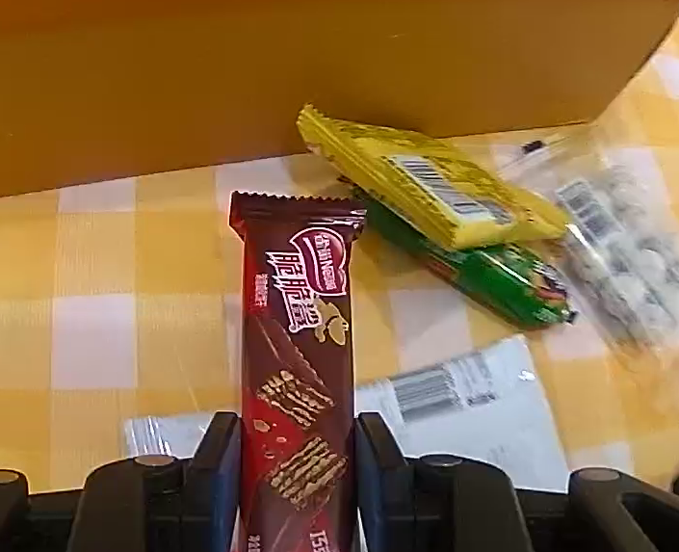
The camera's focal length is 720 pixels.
Operator: Measure the surface at x=444, y=33 to the surface at x=271, y=328, straight line. Give it in centimeters. Roughly is fine. Digits only.
Robot: 12
Operator: Estimate the true distance between the surface at x=90, y=145 and the surface at x=376, y=187. Give it in centimeters. Roughly is fine. Digits only.
Robot: 9
Operator: Work out whether the surface at x=271, y=328 or the surface at x=90, y=145 is the more distant one.
Robot: surface at x=90, y=145
